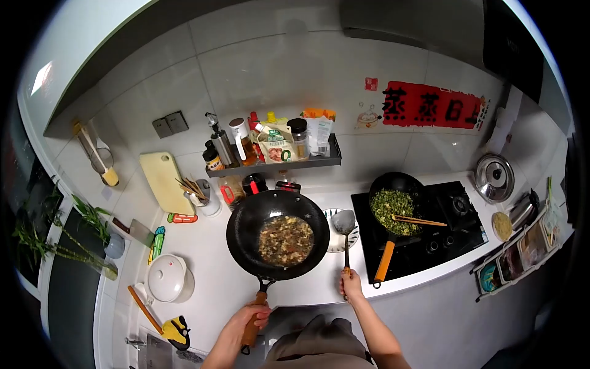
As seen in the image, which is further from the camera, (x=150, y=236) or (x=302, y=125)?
(x=150, y=236)

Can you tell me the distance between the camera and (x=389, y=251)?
1.724ft

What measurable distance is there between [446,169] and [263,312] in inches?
50.29

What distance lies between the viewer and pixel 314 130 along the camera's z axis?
60.4cm

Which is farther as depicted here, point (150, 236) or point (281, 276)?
point (150, 236)

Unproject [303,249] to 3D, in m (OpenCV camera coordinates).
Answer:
(0.041, 0.230, 0.614)

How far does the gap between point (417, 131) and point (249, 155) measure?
71.2cm

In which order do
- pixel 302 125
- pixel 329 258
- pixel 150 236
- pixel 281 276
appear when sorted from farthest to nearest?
pixel 150 236 > pixel 329 258 > pixel 302 125 > pixel 281 276

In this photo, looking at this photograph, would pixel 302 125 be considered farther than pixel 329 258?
No

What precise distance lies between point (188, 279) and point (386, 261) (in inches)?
29.28

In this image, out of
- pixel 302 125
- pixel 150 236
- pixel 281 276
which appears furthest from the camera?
pixel 150 236

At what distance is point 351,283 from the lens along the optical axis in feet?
1.60

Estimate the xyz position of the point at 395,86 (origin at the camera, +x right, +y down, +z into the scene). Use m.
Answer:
(0.375, -0.344, 0.544)

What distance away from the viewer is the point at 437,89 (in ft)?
1.75

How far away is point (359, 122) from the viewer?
66.4 centimetres

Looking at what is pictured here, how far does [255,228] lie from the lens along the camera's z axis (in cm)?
62.5

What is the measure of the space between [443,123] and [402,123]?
0.793 ft

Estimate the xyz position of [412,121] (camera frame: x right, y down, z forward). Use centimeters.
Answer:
(50.9, -25.3, 64.4)

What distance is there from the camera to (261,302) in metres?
0.41

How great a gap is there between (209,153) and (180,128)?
17.8 cm

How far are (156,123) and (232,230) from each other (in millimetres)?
553

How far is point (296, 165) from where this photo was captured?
2.505ft

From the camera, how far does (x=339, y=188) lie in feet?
3.39
